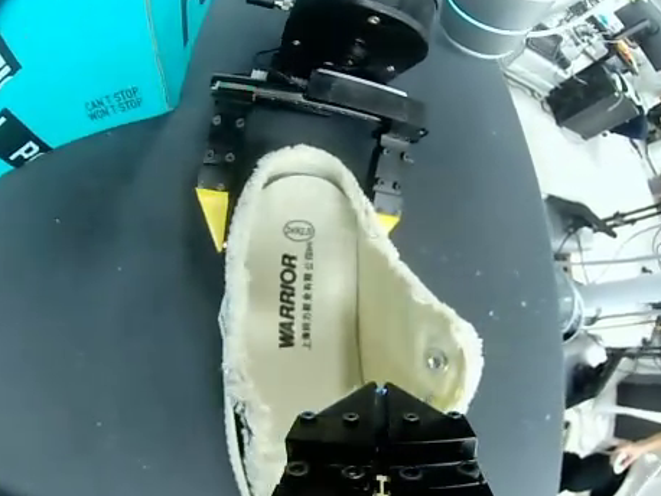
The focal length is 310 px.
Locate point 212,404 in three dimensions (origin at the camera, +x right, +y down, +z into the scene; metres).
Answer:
(-0.076, 0.093, 0.161)

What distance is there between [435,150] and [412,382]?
0.203 meters

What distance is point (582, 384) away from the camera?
2.134ft

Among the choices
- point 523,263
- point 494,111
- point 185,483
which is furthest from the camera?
point 494,111

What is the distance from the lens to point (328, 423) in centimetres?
7.6

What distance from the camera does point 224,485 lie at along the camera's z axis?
146 millimetres

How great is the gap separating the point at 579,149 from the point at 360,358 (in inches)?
92.67

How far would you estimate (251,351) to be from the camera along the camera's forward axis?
15.4cm

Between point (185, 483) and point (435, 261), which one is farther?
point (435, 261)

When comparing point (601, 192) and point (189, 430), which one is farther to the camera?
point (601, 192)

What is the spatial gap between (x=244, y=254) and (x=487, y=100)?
1.054 feet

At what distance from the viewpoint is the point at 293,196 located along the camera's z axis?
0.168 meters

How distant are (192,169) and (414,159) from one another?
0.172m

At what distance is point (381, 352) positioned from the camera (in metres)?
0.141

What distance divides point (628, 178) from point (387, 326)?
3097 millimetres

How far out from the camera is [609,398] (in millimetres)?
1029

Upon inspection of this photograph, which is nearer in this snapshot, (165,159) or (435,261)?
(165,159)

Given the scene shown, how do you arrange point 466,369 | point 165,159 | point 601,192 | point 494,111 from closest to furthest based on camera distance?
1. point 466,369
2. point 165,159
3. point 494,111
4. point 601,192

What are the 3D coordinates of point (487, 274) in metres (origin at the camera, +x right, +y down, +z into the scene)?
(0.130, 0.021, 0.231)

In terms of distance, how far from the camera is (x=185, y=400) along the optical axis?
15.7cm

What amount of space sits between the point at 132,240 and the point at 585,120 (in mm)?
2240

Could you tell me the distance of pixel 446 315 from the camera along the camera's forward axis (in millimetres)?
111

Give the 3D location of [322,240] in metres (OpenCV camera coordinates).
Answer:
(-0.004, -0.004, 0.170)
